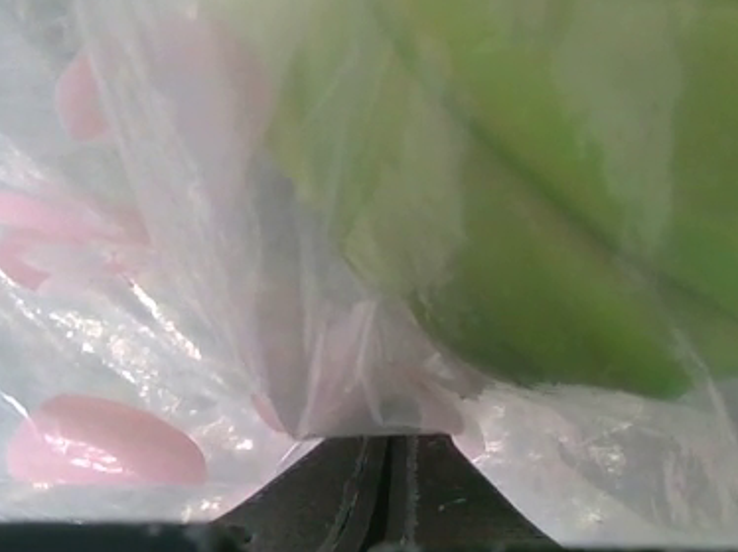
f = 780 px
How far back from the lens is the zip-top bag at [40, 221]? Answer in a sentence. The camera sees the zip-top bag at [40, 221] at a depth of 179 millimeters.
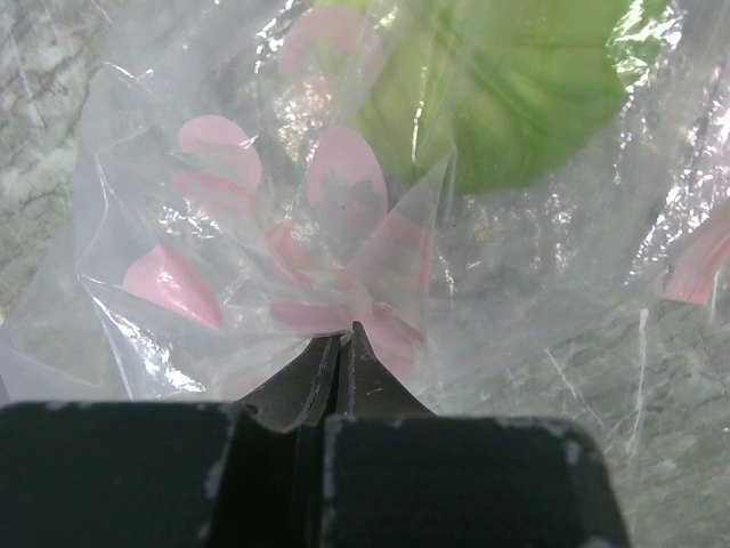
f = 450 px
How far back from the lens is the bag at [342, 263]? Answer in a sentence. The camera sees the bag at [342, 263] at a depth of 216 millimeters.
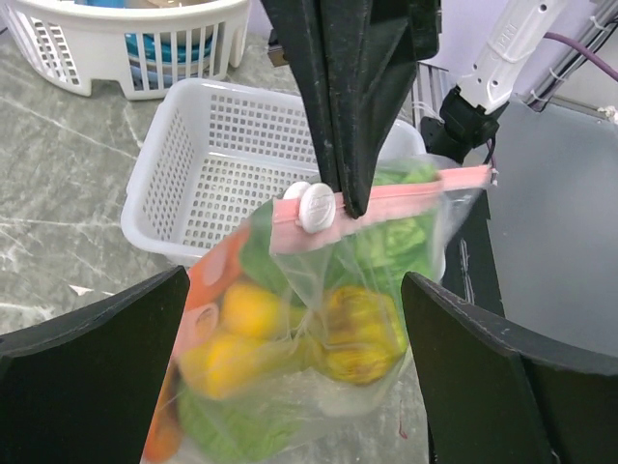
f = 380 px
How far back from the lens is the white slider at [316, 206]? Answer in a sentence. The camera sees the white slider at [316, 206] at a depth of 110 millimeters.
